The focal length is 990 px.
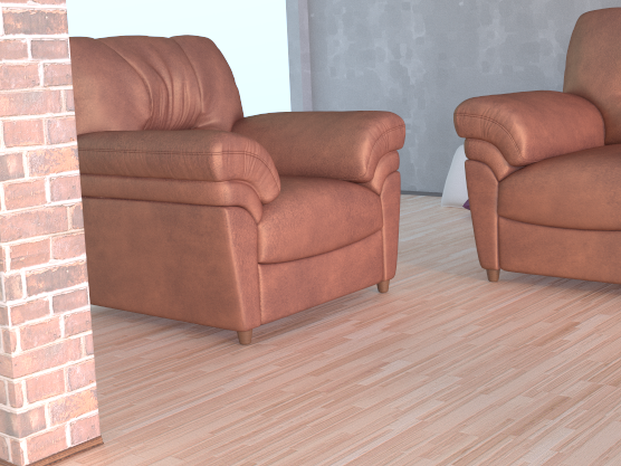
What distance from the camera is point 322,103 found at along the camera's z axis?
606 centimetres

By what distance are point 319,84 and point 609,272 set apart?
3.18 metres

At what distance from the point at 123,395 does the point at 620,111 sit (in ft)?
7.28

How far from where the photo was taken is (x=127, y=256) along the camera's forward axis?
3.06 m

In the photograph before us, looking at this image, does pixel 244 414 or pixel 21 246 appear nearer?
pixel 21 246

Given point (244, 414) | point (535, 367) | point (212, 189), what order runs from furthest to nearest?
1. point (212, 189)
2. point (535, 367)
3. point (244, 414)

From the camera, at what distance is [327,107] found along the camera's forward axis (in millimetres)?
6045

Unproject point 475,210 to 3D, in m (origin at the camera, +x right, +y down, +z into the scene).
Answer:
(0.58, -0.08, 3.47)

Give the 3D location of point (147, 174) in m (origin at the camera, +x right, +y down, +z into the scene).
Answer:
(-0.47, -0.17, 2.87)

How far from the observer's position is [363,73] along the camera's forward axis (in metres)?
5.83

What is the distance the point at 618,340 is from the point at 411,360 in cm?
59

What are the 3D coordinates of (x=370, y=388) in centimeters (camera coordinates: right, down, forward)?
(15, 38, 247)

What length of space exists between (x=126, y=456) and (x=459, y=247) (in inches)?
90.6

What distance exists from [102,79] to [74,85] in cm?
9

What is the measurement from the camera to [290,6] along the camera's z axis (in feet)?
19.6

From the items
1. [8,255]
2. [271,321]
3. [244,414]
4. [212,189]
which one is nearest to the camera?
[8,255]

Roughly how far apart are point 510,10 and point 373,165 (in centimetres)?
228

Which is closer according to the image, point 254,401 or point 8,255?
point 8,255

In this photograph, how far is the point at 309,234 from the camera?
3.00 meters

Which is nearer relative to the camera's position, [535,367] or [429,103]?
[535,367]

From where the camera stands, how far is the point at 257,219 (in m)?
2.85

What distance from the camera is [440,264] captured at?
384 centimetres

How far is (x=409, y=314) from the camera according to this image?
313 cm
